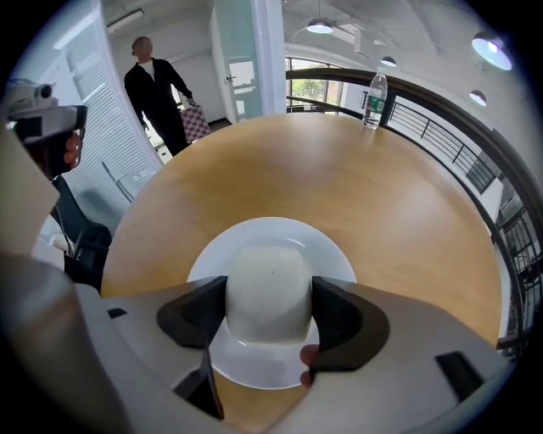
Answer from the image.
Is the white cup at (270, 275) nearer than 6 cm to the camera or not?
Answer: No.
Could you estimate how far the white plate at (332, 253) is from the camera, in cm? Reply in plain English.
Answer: It's roughly 11.5 cm from the lens.
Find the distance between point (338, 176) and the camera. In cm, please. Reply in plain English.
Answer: That's 19.0 cm.
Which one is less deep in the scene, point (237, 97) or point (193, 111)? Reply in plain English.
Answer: Going with point (237, 97).
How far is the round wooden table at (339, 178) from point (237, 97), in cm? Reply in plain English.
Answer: I'd say 161.4 cm.
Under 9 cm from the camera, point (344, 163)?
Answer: No.
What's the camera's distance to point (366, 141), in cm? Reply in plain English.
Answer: 26.9 cm from the camera.
